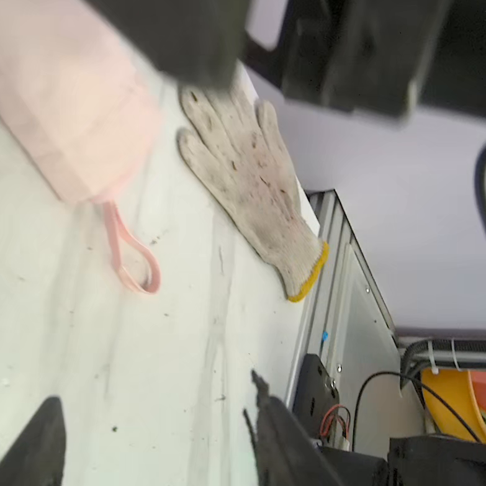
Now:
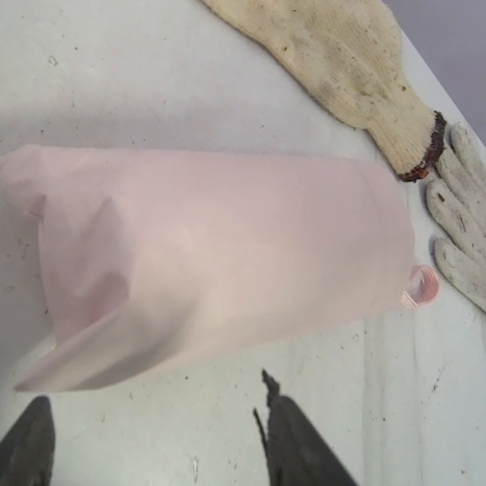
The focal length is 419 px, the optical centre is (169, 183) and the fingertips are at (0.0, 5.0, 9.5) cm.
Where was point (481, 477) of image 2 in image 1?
[184, 324]
